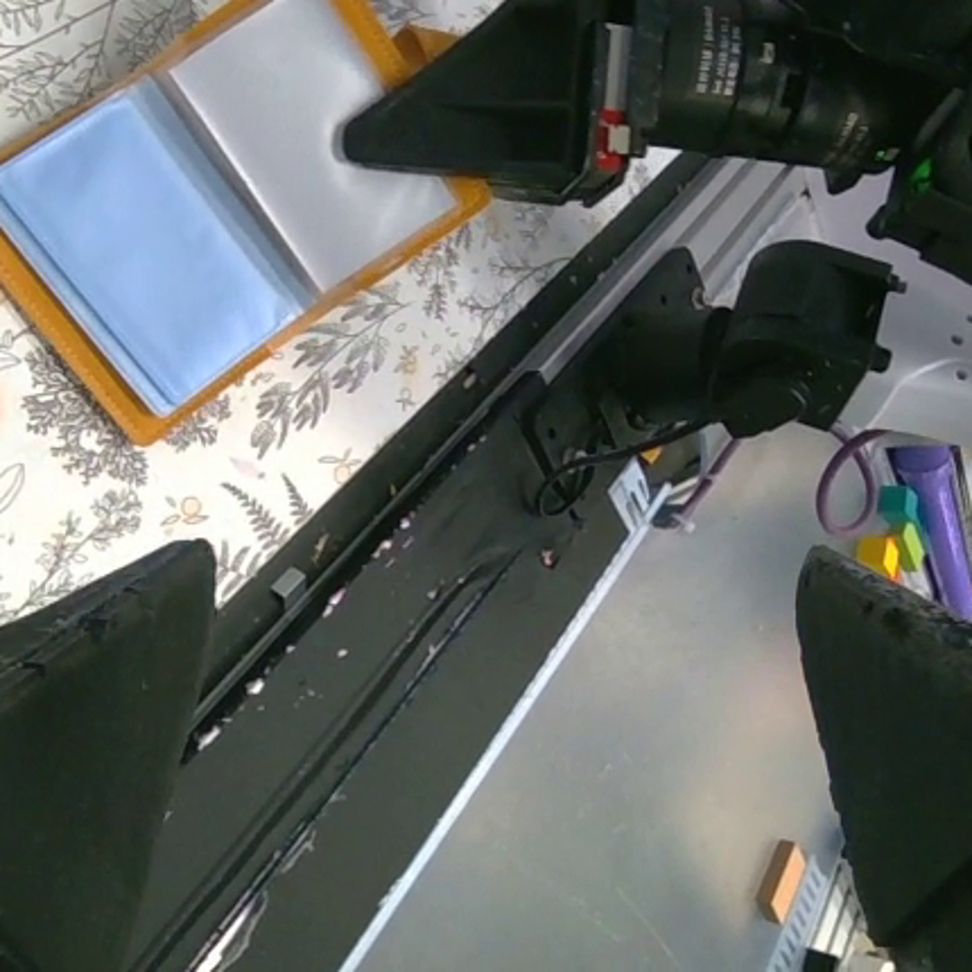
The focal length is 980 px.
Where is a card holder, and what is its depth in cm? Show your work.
Location: (177, 227)
Edges: (142, 70), (317, 317)
Apparent size = √((317 - 142)² + (317 - 70)²) = 303 px
Physical size ≈ 10.4 cm
Depth = focal length · physical size / apparent size = 980 · 10.4 / 303 = 33.6 cm
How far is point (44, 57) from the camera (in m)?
0.329
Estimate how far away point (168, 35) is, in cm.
36.5
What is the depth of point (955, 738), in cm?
9.4
